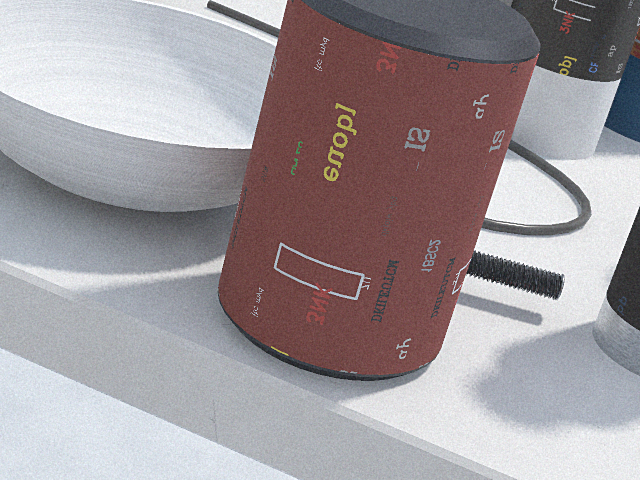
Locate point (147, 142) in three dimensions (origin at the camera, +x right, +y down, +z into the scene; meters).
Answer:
(-0.054, -0.030, 0.416)

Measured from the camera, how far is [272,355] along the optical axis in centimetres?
40.1

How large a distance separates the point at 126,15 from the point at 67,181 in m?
0.12

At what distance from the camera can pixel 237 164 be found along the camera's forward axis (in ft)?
1.41

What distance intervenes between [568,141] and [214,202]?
0.771 ft

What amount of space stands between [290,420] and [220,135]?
0.17 metres

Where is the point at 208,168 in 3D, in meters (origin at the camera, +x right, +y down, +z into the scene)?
(-0.036, -0.023, 0.427)

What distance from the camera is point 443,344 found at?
17.15 inches

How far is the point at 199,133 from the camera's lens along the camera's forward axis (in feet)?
1.74

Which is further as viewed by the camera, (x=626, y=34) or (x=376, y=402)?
(x=626, y=34)

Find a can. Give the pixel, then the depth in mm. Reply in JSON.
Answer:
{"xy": [372, 178], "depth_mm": 368}

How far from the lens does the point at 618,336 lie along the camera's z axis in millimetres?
453

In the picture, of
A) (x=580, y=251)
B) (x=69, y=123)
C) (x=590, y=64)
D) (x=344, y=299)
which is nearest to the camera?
(x=344, y=299)

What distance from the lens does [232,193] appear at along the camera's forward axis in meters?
0.45

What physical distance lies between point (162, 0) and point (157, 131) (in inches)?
7.56

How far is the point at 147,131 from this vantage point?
0.52 m

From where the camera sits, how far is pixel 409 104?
0.36m

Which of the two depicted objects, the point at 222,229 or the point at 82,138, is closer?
the point at 82,138
